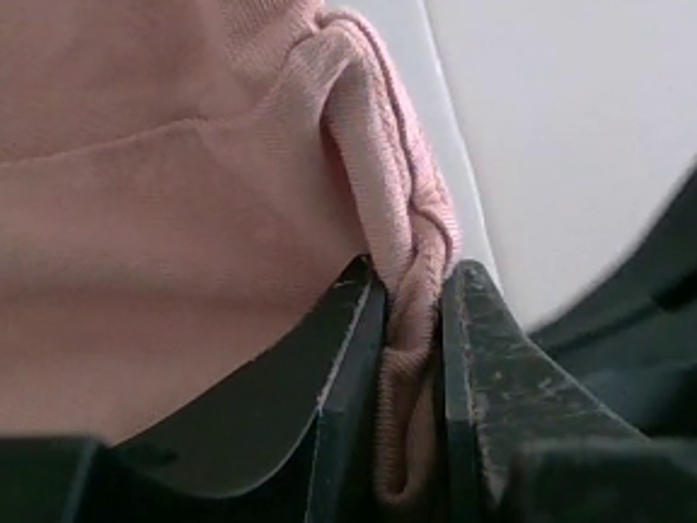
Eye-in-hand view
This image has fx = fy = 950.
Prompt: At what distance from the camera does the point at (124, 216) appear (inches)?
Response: 6.3 inches.

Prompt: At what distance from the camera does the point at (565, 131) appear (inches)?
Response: 32.5 inches.

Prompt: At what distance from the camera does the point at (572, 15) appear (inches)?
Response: 32.2 inches.

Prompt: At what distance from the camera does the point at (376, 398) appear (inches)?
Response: 4.3 inches.

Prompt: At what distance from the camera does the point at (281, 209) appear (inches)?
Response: 5.8 inches.

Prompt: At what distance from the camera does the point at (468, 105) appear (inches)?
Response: 33.5 inches.

